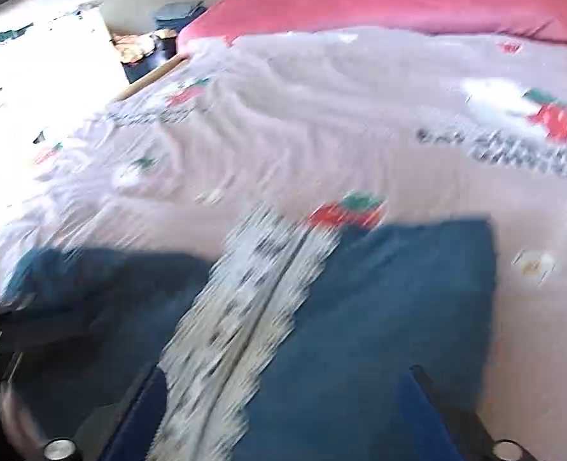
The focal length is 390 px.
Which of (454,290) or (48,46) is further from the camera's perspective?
(48,46)

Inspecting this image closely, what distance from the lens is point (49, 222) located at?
43.8cm

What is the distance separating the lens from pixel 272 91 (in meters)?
0.55

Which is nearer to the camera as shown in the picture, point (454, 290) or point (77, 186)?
point (454, 290)

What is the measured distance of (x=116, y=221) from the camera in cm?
39.5

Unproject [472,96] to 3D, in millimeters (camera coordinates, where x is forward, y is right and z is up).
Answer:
(401, 219, 162)

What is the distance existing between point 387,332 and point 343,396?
0.126ft

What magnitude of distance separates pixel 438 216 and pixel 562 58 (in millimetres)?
433

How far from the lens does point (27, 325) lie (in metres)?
0.19

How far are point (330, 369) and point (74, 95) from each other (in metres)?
1.72

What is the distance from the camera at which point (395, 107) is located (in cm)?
42.1

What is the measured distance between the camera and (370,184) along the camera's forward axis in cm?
32.8

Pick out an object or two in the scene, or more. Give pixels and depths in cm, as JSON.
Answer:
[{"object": "sunlit white cabinet", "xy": [57, 44], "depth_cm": 133.9}]

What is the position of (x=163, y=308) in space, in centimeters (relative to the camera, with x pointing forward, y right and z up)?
(24.5, -7.9, -5.0)

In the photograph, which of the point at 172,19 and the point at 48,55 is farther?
the point at 172,19

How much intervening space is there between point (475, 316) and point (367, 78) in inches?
16.50

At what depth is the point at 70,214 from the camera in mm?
438

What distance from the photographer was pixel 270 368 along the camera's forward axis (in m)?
0.18
